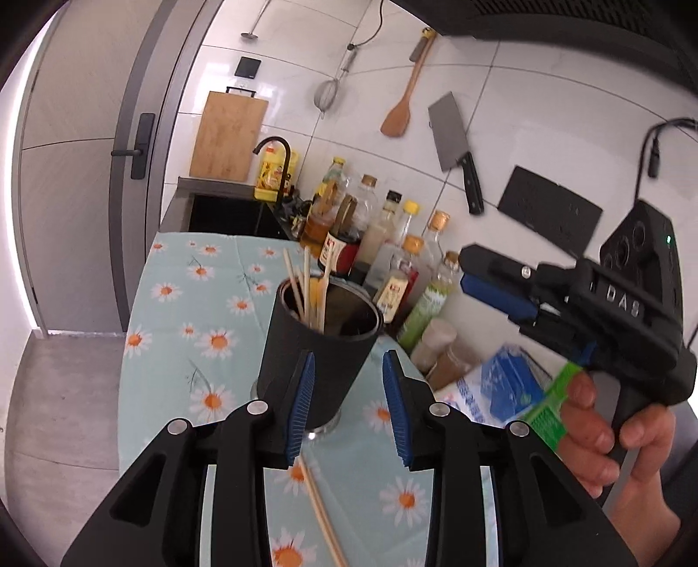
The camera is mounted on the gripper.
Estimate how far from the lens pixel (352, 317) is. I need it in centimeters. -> 30.7 cm
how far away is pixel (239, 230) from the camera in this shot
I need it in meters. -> 1.061 m
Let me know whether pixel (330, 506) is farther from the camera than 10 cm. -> yep
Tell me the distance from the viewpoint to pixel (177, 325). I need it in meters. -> 0.357 m
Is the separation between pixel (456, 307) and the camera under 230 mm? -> nope
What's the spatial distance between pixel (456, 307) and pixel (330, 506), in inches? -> 15.6 in
